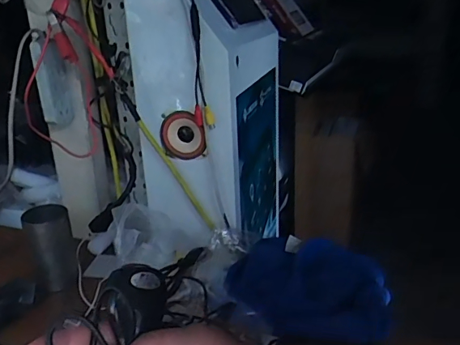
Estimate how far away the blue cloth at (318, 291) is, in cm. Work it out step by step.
Endpoints: (225, 280), (389, 296)
True size ≈ 21.0 cm
Apparent size = √((389 - 225)² + (296 - 280)²) = 165 px
Focal length ≈ 460 px
Distance from the camera = focal length · true size / apparent size = 460 · 21.0 / 165 = 58.5 cm
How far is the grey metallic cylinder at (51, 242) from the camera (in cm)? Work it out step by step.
Endpoints: (41, 205), (60, 291)
True size ≈ 13.2 cm
Apparent size = √((60 - 41)² + (291 - 205)²) = 88 px
Distance from the camera = focal length · true size / apparent size = 460 · 13.2 / 88 = 69.0 cm
